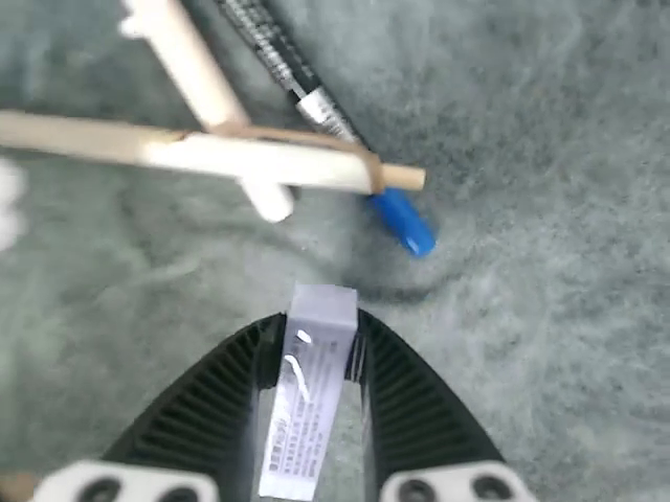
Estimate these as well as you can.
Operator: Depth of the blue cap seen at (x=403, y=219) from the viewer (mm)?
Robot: ~150 millimetres
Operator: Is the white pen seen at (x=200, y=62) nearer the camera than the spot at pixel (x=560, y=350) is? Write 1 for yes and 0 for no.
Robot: 1
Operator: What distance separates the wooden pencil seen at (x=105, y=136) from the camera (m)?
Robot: ~0.140 metres
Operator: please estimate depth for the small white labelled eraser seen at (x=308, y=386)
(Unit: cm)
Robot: ~12.5 centimetres
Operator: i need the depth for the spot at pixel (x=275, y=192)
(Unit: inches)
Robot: ~5.8 inches
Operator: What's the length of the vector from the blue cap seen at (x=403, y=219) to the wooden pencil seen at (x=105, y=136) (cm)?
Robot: ~9.3 centimetres
